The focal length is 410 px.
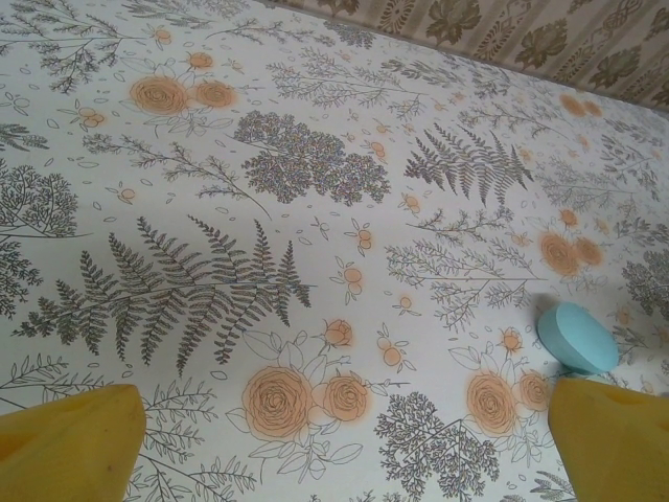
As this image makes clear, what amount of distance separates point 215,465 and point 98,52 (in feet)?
0.994

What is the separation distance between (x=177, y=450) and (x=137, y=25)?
326 millimetres

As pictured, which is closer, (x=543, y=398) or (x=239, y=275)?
(x=239, y=275)

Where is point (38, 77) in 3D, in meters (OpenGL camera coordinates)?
(-0.207, 0.120, -0.278)

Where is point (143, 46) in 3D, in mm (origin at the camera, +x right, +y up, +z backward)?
(-156, 165, -324)

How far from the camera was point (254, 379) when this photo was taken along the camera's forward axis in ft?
0.761

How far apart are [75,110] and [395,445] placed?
30.3 cm

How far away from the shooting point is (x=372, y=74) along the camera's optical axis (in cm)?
41.1

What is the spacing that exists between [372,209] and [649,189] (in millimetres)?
395

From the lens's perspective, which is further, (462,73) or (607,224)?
(462,73)

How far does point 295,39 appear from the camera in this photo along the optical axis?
39.6cm

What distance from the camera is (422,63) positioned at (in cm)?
45.4

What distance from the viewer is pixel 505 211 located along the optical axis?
0.378m

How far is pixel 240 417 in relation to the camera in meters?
0.220

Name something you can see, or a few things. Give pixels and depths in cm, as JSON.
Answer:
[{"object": "blue case", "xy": [578, 337], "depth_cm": 30.0}]

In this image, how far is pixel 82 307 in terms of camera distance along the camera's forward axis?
0.219 metres

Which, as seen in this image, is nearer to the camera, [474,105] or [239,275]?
[239,275]

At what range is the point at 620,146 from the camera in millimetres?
521
